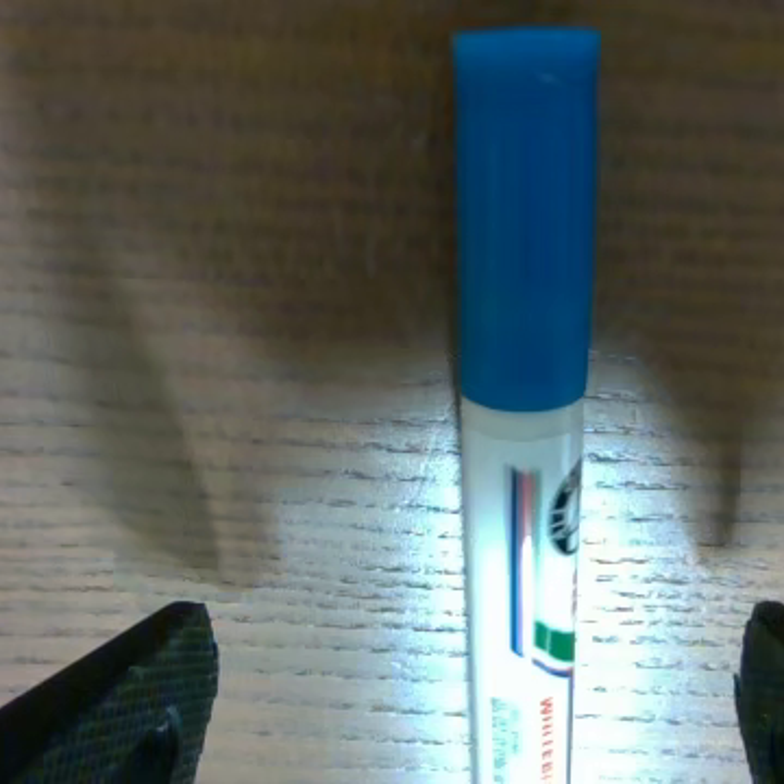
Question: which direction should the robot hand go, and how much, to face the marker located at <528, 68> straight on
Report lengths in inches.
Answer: Approximately 0.3 inches right and 2.8 inches up.

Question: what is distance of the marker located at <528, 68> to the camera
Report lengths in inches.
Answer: About 2.7 inches.

